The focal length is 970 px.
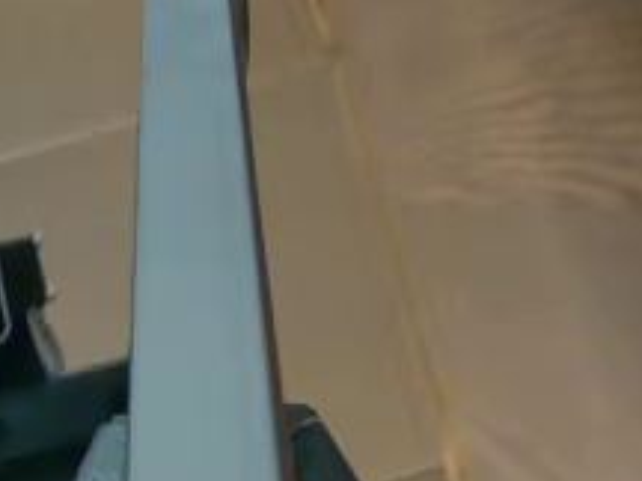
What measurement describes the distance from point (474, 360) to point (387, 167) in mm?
171

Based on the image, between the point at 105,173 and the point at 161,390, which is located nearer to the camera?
the point at 161,390

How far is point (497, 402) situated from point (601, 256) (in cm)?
26.7

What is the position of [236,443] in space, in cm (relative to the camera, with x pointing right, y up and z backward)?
(-0.6, -1.4, -7.0)

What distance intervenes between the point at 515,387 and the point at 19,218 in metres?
0.437

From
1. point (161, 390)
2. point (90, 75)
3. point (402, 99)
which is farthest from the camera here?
point (90, 75)

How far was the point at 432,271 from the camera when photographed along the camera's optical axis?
78.8cm

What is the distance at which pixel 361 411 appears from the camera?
0.892m

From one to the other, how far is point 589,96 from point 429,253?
1.131 ft

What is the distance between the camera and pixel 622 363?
0.506m

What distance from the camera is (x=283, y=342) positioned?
0.875 m

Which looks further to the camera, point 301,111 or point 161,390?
point 301,111

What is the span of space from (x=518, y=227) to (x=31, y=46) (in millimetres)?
469

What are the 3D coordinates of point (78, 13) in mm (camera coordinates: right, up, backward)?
(-215, 202, -825)

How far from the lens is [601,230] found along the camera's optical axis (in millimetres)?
477

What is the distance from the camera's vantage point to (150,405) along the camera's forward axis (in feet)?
0.238

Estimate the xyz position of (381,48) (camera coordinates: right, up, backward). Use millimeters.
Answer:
(44, 144, -728)

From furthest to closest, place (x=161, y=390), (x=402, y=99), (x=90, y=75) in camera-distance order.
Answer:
1. (x=90, y=75)
2. (x=402, y=99)
3. (x=161, y=390)

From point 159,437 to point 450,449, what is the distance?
2.834 feet

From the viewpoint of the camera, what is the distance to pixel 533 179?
538 millimetres

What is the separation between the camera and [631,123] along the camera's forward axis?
1.374 feet

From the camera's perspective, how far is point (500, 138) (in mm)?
560
